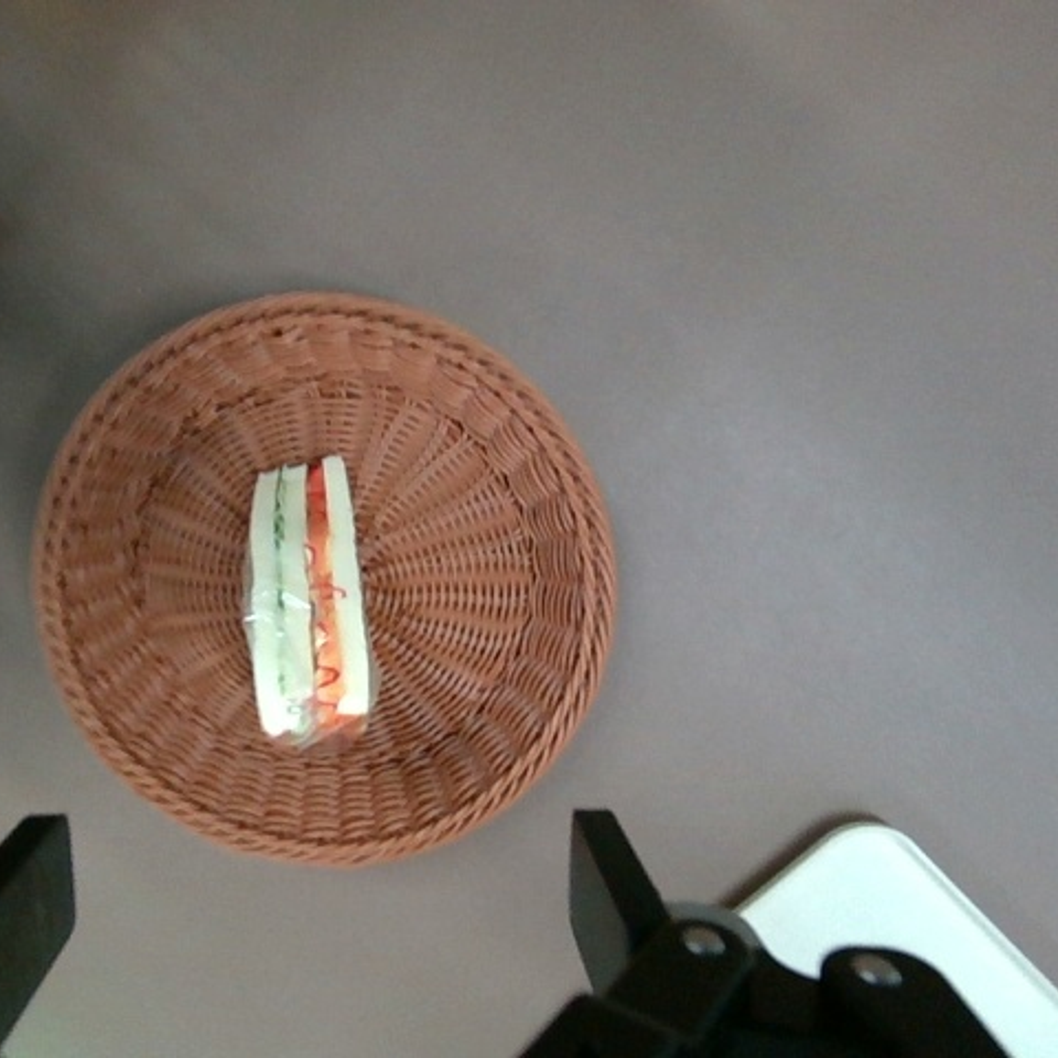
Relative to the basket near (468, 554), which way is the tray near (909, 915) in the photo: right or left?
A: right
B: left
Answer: A
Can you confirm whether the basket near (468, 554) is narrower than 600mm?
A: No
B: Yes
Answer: B
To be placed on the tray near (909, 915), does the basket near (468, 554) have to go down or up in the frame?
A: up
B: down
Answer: B
